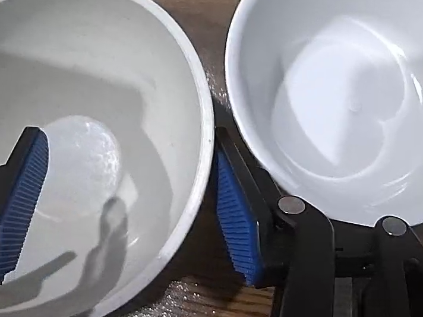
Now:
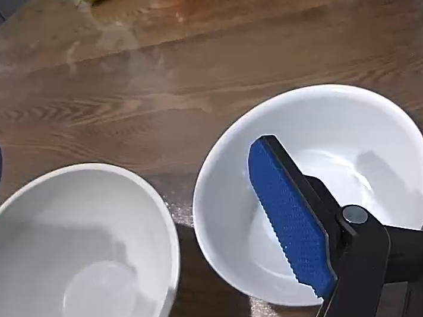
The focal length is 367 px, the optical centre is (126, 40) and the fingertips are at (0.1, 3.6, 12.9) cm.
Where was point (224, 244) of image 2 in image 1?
[256, 112]
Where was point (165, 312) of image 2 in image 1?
[192, 211]
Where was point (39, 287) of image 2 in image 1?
out of view
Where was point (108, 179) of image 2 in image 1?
[106, 2]
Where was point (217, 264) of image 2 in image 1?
[250, 135]
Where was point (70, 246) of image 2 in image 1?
[39, 87]
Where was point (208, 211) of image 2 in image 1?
[243, 67]
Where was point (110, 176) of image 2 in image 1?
out of view
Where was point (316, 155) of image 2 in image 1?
[355, 27]
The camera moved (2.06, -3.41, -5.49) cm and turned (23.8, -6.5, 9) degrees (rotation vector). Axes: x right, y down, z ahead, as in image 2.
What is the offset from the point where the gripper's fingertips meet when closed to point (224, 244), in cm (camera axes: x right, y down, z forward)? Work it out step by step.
Same point in image 1: (256, 112)
Lens distortion: significant, but it mostly cancels in the depth
Without the rotation = (256, 112) rotated by (-23.8, 6.5, -9) degrees = (362, 273)
Shift in x = 362 - 224 = 138 px
Pixels from centre = 362 - 126 = 236 px
Depth = (focal length * move right - pixels from centre * move ahead) / shift = (367 * 2.06 - 236 * (-5.49)) / 138 = (756.02 - (-1295.64)) / 138 = 2051.66 / 138 = 14.9 cm
Right of the camera: about 4.6 cm
Down from the camera: about 9.6 cm
Offset = (right, down, depth) - fingertips = (4.6, 9.6, 14.9) - (0.1, 3.6, 12.9) = (4.5, 6.0, 2.0) cm
Would closing now pinch that exact spot? no
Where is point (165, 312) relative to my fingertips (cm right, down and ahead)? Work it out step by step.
Same point in image 1: (192, 211)
Lens distortion: significant, but it mostly cancels in the depth
Without the rotation = (192, 211) rotated by (-23.8, 6.5, -9) degrees = (323, 447)
Shift in x = 323 - 165 = 158 px
Pixels from centre = 323 - 126 = 197 px
Depth = (focal length * move right - pixels from centre * move ahead) / shift = (367 * 2.06 - 197 * (-5.49)) / 158 = (756.02 - (-1081.53)) / 158 = 1837.55 / 158 = 11.6 cm
Right of the camera: about 1.6 cm
Down from the camera: about 10.8 cm
Offset = (right, down, depth) - fingertips = (1.6, 10.8, 11.6) - (0.1, 3.6, 12.9) = (1.5, 7.2, -1.3) cm
Would closing now pinch that exact spot? no
